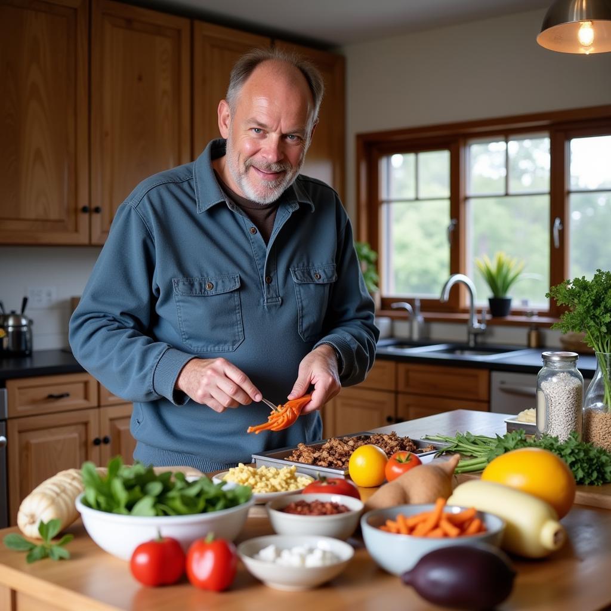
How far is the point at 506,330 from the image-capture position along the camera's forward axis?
4.59 meters

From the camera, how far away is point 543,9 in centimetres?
430

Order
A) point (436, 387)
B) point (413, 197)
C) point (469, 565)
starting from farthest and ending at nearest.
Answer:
point (413, 197), point (436, 387), point (469, 565)

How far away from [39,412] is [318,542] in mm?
2557

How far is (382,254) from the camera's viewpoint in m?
5.25

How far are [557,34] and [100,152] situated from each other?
2.31m

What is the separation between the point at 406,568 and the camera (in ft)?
3.75

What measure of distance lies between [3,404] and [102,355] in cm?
162

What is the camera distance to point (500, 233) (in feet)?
15.6

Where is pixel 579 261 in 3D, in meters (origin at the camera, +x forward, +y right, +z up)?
(4.43, 1.47, 0.23)

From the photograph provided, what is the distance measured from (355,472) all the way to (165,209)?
84 cm

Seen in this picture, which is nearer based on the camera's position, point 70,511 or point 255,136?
point 70,511

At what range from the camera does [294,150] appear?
6.81ft

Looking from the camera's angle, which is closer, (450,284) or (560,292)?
(560,292)

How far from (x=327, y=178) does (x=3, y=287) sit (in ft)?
6.70

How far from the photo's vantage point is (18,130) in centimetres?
369

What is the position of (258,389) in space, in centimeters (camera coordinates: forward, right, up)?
(207, -12, -21)

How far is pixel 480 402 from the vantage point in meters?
3.95

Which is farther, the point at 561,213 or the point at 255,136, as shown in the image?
the point at 561,213

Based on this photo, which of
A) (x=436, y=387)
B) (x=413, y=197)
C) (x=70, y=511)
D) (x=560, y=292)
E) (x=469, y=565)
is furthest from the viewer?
(x=413, y=197)

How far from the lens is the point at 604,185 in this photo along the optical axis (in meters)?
4.30

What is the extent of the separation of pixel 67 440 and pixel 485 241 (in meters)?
2.61

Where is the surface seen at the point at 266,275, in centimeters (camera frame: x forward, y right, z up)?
(213, -10, 8)
